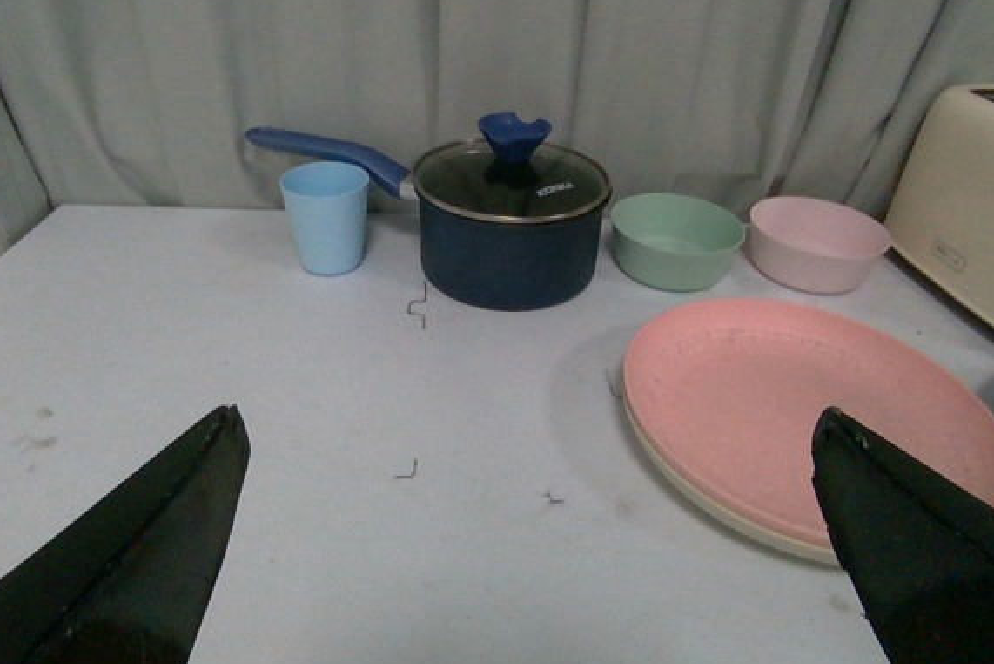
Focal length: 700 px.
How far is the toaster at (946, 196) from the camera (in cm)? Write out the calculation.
Actual size: about 18.2 cm
Edge pixels: (946, 89), (946, 293)
Apparent size = 293 - 89 = 204 px
Distance = focal length * actual size / apparent size = 700 * 18.2 / 204 = 62.5 cm
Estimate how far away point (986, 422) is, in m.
0.417
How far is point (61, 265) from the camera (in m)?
0.630
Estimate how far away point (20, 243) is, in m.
0.662
